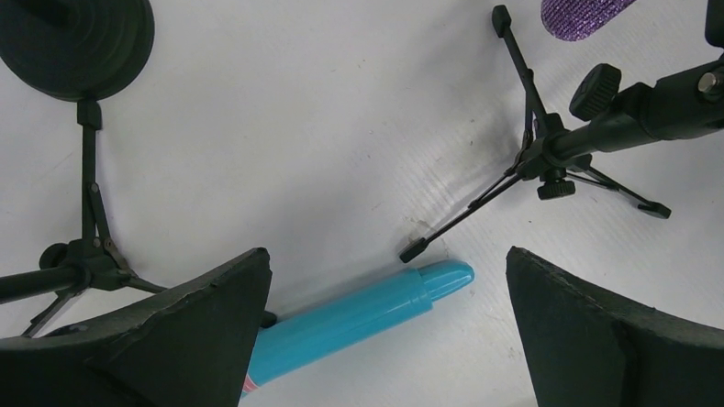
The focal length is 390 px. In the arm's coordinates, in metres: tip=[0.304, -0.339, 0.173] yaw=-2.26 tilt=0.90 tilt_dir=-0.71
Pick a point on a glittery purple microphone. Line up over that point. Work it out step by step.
Glittery purple microphone: at (579, 6)
Where the gripper would land: (386, 239)
Gap right in the picture ≈ 0.095 m
Gap up in the picture ≈ 0.119 m
Picture right, in the arm's axes = (cos(yaw), sin(yaw)) = (cos(-2.26), sin(-2.26)) = (-0.636, -0.772)
Picture up, in the arm's axes = (-sin(yaw), cos(yaw)) = (0.772, -0.636)
Move = gap right * picture right + gap up * picture up = 0.095 * (-0.636, -0.772) + 0.119 * (0.772, -0.636) = (0.031, -0.149) m
New position = tip + move = (0.304, -0.339) + (0.031, -0.149) = (0.335, -0.488) m
Length of the move = sqrt(0.031^2 + (-0.149)^2) = 0.152 m
Lined up to begin with (within 0.02 m)? 0.152 >= 0.02, so no
